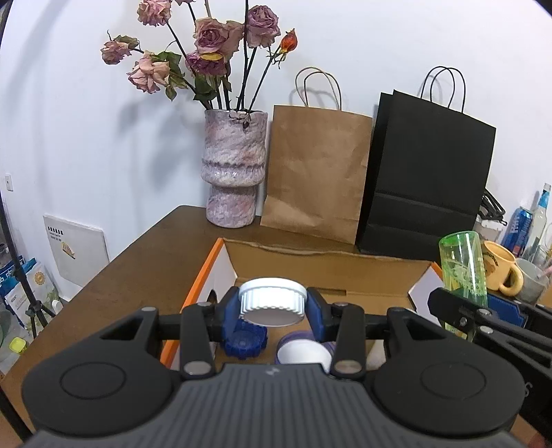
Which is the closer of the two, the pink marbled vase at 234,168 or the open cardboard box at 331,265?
the open cardboard box

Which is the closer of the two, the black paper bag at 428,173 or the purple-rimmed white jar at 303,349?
the purple-rimmed white jar

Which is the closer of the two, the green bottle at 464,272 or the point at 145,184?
the green bottle at 464,272

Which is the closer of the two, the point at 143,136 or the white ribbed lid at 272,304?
the white ribbed lid at 272,304

